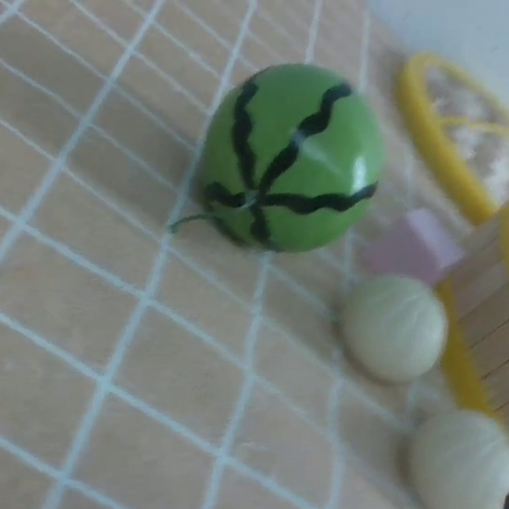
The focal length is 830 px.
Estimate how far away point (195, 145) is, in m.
0.368
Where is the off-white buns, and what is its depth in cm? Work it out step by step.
Location: (395, 327)
Edges: (363, 280), (425, 373)
Apparent span = √((425 - 363)² + (373 - 280)²) = 112 px
True span ≈ 5.0 cm
Depth = focal length · true span / apparent span = 830 · 5.0 / 112 = 37.1 cm
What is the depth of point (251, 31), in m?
0.501
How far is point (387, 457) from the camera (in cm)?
34.6
